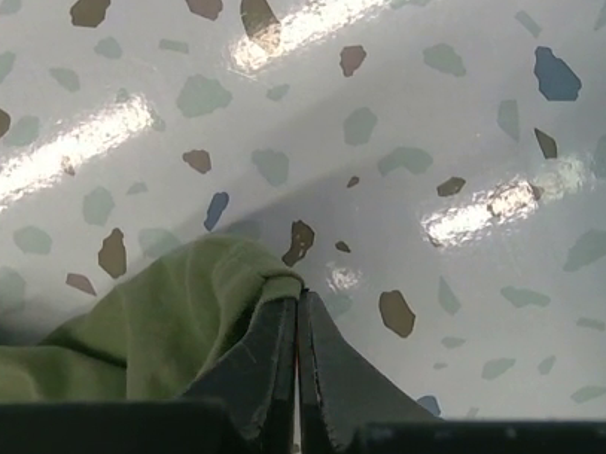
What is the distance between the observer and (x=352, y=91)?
208 millimetres

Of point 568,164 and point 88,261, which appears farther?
point 88,261

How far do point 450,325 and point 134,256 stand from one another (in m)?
0.13

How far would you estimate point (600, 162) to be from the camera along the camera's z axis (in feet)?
0.68

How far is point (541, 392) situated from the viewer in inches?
9.14

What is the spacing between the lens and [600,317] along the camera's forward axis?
22.2 centimetres

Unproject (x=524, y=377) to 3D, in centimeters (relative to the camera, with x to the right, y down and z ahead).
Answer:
(8.8, 6.0, 23.1)

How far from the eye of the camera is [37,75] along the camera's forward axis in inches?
8.47

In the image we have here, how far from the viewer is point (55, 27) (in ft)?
0.69

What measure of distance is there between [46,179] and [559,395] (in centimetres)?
21.9

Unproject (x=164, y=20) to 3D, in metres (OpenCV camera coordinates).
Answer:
(-0.049, -0.073, 0.206)

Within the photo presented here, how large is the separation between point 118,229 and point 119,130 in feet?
0.13

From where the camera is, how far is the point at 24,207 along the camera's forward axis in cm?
22.9

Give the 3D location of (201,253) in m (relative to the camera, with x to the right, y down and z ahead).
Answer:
(-0.037, 0.010, 0.214)

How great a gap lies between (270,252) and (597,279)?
12.3 cm

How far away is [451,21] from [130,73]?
11.5cm

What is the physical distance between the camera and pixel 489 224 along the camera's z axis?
21.6 cm

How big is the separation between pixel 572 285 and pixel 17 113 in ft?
0.72

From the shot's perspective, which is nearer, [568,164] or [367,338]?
[568,164]

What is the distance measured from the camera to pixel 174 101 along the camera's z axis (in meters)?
0.21
